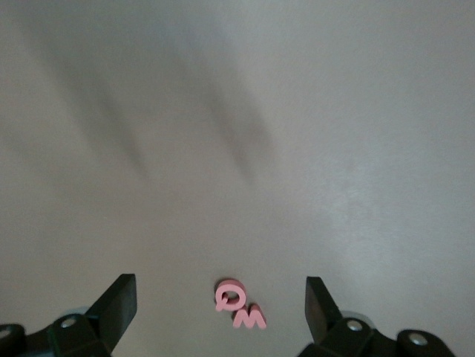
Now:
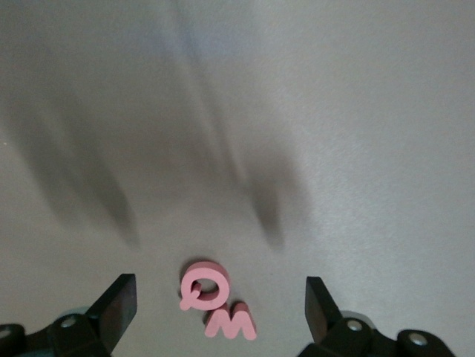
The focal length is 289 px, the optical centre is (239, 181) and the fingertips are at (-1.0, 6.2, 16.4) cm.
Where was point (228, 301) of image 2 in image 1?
[246, 303]
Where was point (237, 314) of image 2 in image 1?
[252, 312]
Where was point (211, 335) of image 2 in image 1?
[237, 326]
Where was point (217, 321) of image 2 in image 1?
[240, 317]
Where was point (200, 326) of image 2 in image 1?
[230, 321]
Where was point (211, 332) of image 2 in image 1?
[236, 324]
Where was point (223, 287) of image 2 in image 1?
[241, 295]
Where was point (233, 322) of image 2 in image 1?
[250, 317]
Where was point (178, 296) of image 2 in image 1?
[214, 302]
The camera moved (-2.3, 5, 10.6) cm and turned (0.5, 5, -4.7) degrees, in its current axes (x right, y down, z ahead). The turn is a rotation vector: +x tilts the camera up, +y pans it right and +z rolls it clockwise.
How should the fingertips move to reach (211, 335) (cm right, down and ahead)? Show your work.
Same point in image 1: (237, 326)
Lens distortion: small, but there's too little parallax to triangulate reliably
Depth by eye ≈ 19.5 cm
Right of the camera = (x - centre x) · depth / focal length = (211 - 239) · 19.5 / 289 = -1.9 cm
Down from the camera = (y - centre y) · depth / focal length = (335 - 181) · 19.5 / 289 = 10.4 cm
Offset = (right, down, depth) - fingertips = (-1.9, 10.4, 19.5) - (-1.0, 6.2, 16.4) = (-0.9, 4.2, 3.1) cm
Would closing now pinch that exact spot? no
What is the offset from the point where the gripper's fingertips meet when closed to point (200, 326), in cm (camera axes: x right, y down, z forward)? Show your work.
Same point in image 1: (230, 321)
Lens distortion: small
Without the rotation = (230, 321) rotated by (-0.5, -5, 4.7) degrees = (193, 323)
Parallax in x = 193 - 200 = -7 px, too small to triangulate
Depth by eye ≈ 20.2 cm
Right of the camera = (x - centre x) · depth / focal length = (200 - 239) · 20.2 / 289 = -2.7 cm
Down from the camera = (y - centre y) · depth / focal length = (326 - 181) · 20.2 / 289 = 10.1 cm
Offset = (right, down, depth) - fingertips = (-2.7, 10.1, 20.2) - (-1.0, 6.2, 16.4) = (-1.7, 3.9, 3.8) cm
Would closing now pinch that exact spot? no
